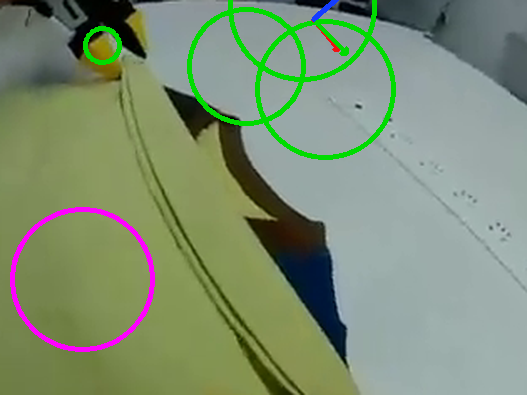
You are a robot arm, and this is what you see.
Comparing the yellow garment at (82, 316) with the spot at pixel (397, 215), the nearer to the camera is the yellow garment at (82, 316).
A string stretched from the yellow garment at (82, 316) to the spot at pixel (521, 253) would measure 0.295 m.
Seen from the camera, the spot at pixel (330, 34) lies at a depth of 0.571 m.
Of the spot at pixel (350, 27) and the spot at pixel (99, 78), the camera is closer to the spot at pixel (99, 78).
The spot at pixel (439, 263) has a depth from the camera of 0.197 m.
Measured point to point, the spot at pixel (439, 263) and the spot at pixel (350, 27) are 0.620 m apart.
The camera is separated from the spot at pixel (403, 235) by 0.211 m.
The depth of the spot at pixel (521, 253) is 0.220 m.
